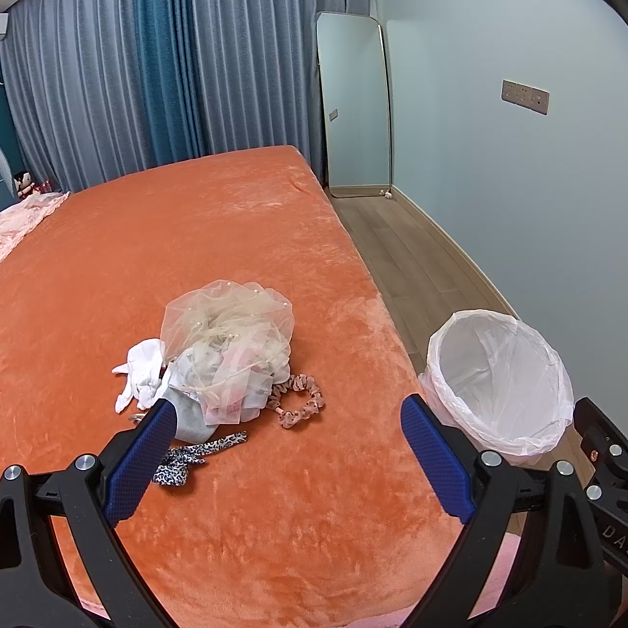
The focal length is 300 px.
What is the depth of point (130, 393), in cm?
38.4
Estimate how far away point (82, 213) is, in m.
1.055
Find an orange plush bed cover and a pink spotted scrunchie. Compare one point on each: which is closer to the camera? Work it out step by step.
Orange plush bed cover: at (321, 524), depth: about 24.9 cm
Pink spotted scrunchie: at (297, 382), depth: about 37.3 cm
Compare the depths: 24.9 < 37.3
Closer to the camera: orange plush bed cover
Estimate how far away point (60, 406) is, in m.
0.369
